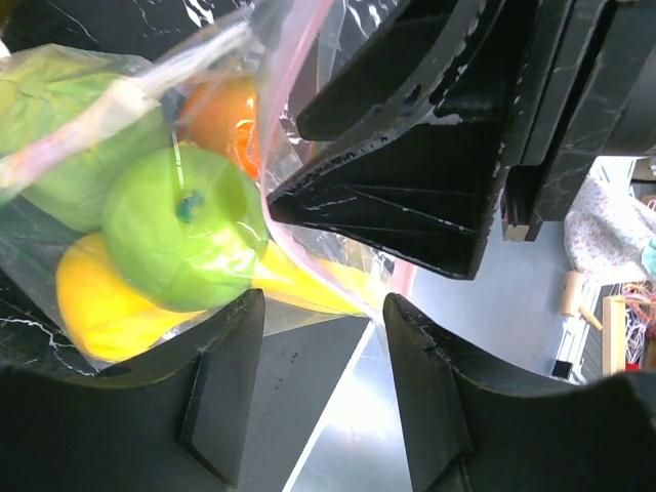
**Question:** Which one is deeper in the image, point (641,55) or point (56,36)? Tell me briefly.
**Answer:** Point (56,36).

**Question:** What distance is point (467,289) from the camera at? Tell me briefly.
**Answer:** It's roughly 517 millimetres from the lens.

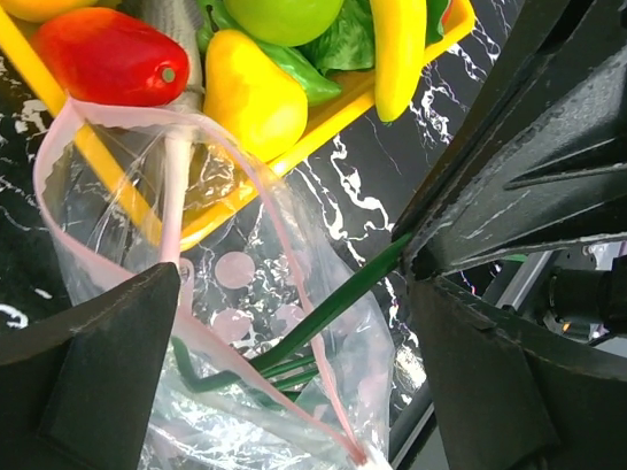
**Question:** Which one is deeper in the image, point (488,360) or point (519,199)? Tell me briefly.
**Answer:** Point (519,199).

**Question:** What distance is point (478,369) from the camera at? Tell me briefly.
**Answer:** It's roughly 97 millimetres from the lens.

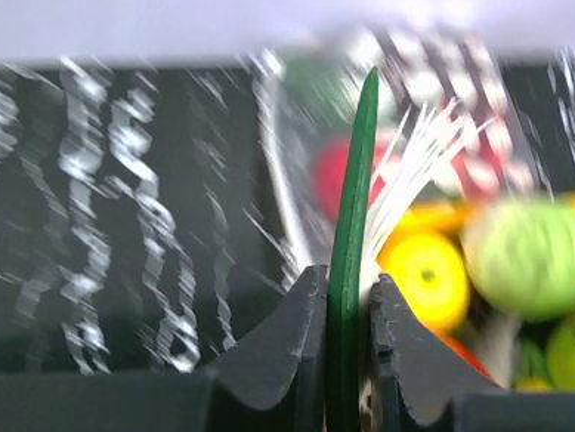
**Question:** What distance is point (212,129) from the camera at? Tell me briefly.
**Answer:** It's roughly 523 millimetres from the lens.

